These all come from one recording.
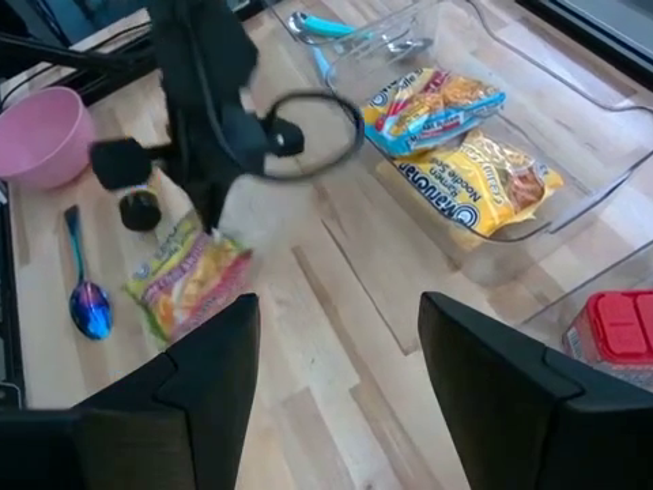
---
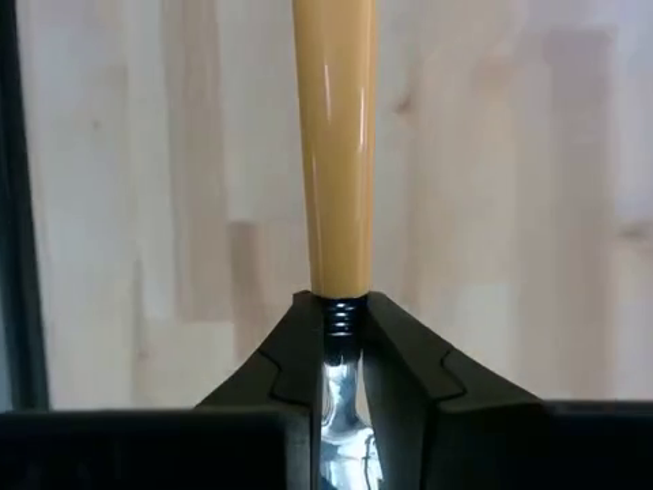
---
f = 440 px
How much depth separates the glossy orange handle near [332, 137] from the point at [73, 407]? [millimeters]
I'd say 122mm.

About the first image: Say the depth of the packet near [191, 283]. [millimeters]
Close to 427mm.

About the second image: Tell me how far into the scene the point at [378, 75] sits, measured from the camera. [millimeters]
Roughly 198mm.

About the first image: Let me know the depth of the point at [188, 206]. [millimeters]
Around 524mm.

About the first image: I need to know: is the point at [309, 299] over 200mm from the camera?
Yes.

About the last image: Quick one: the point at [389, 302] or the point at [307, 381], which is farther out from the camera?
The point at [389, 302] is farther.

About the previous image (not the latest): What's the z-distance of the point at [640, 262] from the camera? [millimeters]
389mm from the camera.

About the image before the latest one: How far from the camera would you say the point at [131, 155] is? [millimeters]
Around 344mm.

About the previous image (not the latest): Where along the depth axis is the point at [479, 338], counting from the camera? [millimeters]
85mm or so.

